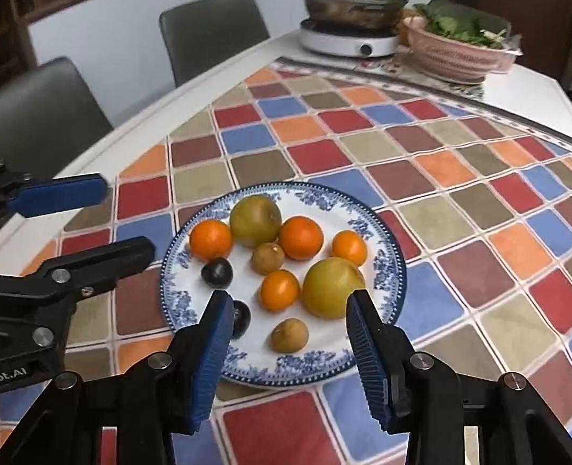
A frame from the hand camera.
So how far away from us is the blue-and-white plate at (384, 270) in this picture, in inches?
11.1 in
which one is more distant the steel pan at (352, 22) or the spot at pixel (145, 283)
the steel pan at (352, 22)
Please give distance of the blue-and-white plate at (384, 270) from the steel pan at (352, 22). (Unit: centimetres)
59.1 cm
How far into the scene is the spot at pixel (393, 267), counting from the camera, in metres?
0.280 m
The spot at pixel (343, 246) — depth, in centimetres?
28.3 cm
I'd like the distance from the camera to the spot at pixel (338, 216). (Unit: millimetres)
331 mm
